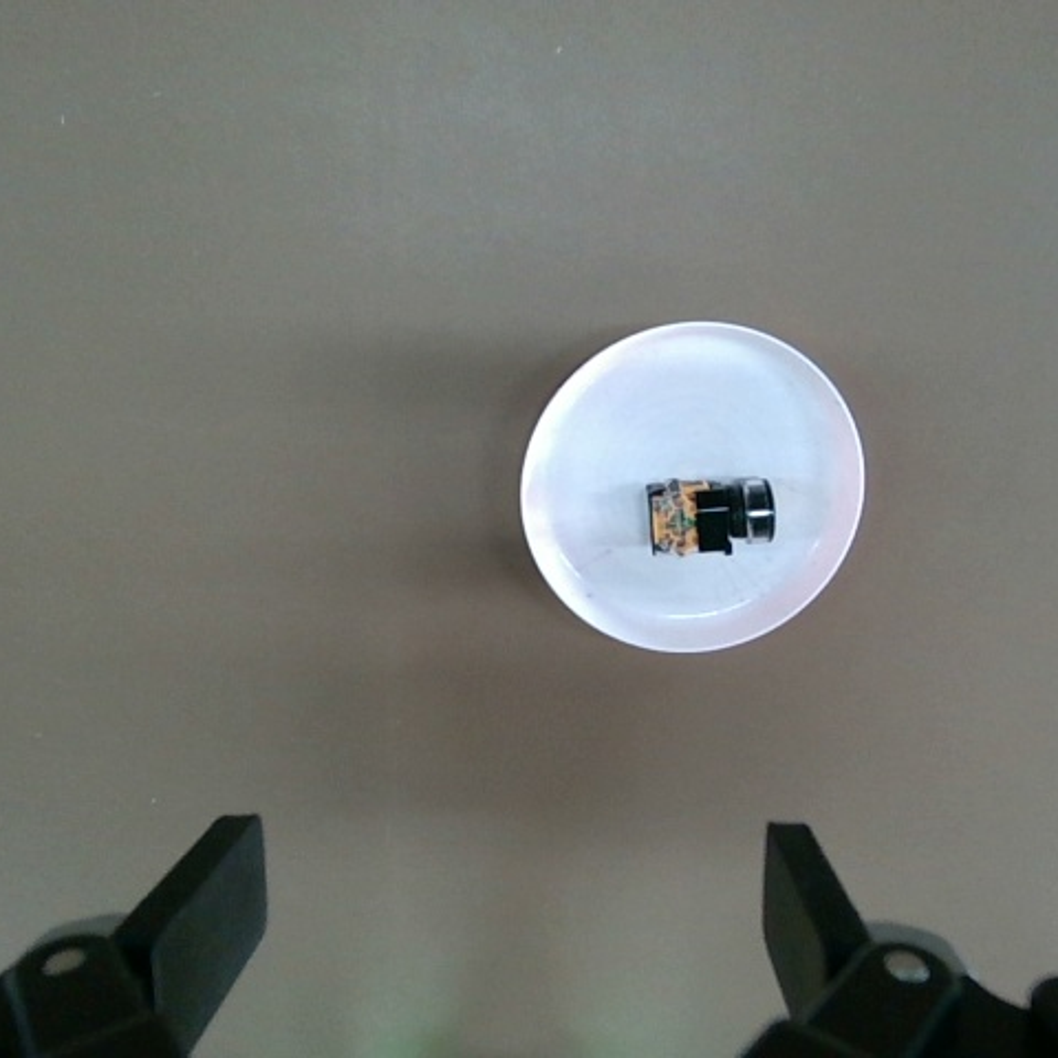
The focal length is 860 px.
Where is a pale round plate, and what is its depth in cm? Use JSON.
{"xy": [717, 402], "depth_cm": 46.0}
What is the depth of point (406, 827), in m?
0.545
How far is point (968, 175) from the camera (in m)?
0.428
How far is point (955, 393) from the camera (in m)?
0.464
